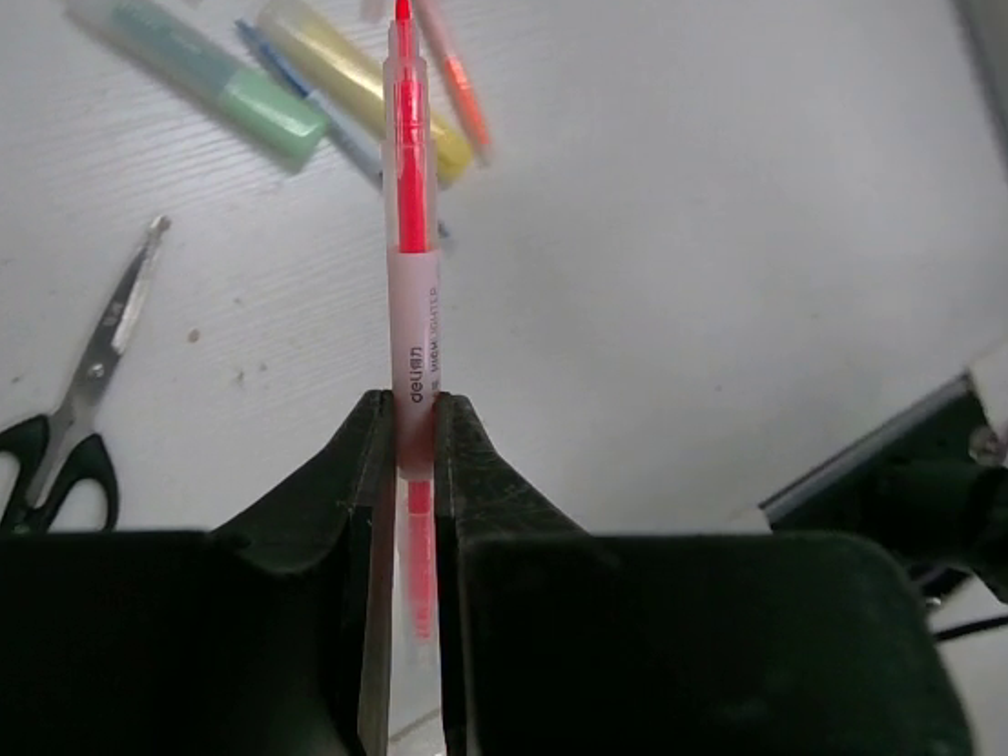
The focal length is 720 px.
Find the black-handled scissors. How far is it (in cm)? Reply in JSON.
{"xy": [57, 450], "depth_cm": 28.6}
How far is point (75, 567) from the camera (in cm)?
3.4
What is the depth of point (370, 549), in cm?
8.0
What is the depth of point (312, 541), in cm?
7.4
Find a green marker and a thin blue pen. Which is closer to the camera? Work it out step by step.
Green marker: pixel (102, 0), depth: about 30.6 cm
Thin blue pen: pixel (354, 141), depth: about 33.9 cm
Compare the depths: 30.6 < 33.9
Closer to the camera: green marker
